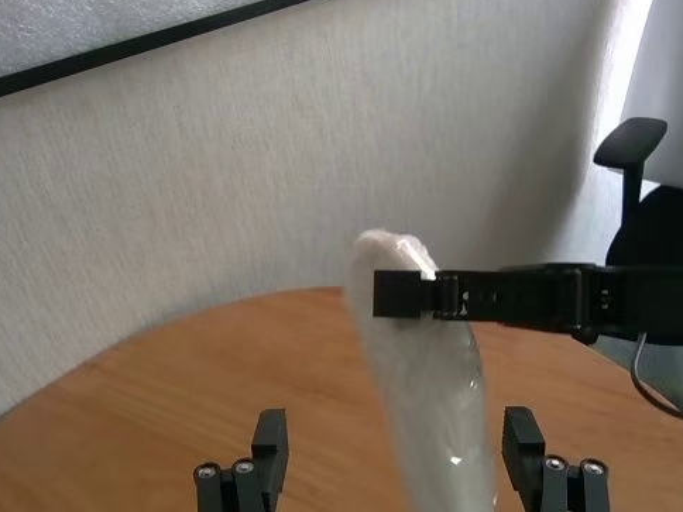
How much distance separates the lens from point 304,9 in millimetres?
550

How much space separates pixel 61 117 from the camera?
1.396 feet

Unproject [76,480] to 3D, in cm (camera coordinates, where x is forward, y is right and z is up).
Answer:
(40.3, -19.2, -16.3)

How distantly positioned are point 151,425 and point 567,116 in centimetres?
96.8

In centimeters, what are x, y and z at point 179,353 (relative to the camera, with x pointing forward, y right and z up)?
(49.9, -14.4, -8.7)

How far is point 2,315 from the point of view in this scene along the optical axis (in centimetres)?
44.1

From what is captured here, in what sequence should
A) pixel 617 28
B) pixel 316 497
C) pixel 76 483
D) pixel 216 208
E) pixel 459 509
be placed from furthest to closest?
pixel 617 28 > pixel 216 208 > pixel 76 483 > pixel 316 497 > pixel 459 509

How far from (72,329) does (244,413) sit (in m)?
0.18

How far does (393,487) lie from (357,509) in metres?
0.03

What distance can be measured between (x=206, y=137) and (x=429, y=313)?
0.38 m

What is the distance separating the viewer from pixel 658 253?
1013 mm

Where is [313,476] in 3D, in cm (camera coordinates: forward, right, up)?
(37.9, -1.9, -15.2)

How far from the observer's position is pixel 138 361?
0.50 metres

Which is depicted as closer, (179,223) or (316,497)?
(316,497)

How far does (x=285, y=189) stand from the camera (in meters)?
0.61

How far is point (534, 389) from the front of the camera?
0.41 meters

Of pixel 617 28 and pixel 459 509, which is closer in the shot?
pixel 459 509

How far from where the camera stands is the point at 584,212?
1346 millimetres

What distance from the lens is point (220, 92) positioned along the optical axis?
1.693ft

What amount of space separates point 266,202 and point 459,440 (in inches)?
17.15

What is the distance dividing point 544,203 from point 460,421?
103.0cm

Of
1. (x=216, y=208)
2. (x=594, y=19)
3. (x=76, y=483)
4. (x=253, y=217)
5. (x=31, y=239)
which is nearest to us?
(x=76, y=483)

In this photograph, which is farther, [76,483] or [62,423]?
[62,423]
